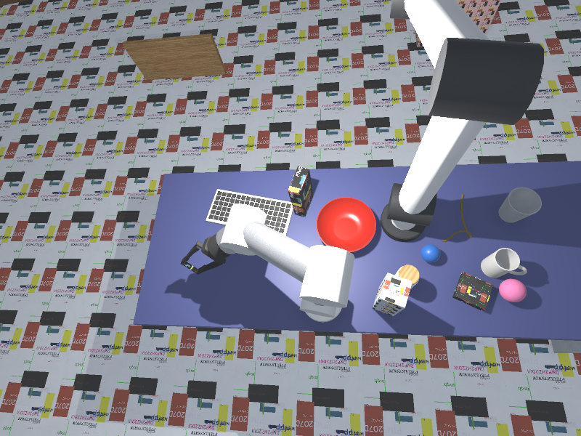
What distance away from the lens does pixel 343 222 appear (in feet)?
3.74

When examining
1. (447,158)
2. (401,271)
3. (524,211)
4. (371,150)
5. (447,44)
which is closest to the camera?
(447,44)

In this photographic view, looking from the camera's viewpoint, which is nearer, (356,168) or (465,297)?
(465,297)

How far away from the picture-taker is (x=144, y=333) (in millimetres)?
2027

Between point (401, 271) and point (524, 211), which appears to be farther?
point (524, 211)

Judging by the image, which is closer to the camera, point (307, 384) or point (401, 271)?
point (401, 271)

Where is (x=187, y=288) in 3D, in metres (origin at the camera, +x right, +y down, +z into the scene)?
(-0.350, 0.240, 1.129)

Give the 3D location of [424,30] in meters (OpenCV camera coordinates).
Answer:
(0.251, -0.350, 0.624)

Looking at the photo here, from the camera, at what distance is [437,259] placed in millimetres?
1024

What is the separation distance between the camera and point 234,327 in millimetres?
1060

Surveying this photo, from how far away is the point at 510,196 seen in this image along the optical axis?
40.99 inches

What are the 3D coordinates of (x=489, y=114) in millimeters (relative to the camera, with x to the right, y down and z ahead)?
(280, -146, 471)

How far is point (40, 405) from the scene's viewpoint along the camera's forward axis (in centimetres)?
194.6

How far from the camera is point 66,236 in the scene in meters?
2.36

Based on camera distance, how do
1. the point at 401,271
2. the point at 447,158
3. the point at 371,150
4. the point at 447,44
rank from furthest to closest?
1. the point at 371,150
2. the point at 401,271
3. the point at 447,158
4. the point at 447,44

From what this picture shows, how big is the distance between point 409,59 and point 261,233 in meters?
2.38

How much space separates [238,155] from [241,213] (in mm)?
1669

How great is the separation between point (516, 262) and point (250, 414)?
4.976 feet

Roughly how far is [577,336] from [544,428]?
1.04m

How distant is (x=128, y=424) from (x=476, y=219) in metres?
2.03

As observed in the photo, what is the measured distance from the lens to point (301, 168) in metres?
1.03

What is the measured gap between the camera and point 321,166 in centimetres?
230.6

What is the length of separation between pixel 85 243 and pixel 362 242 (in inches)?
81.28
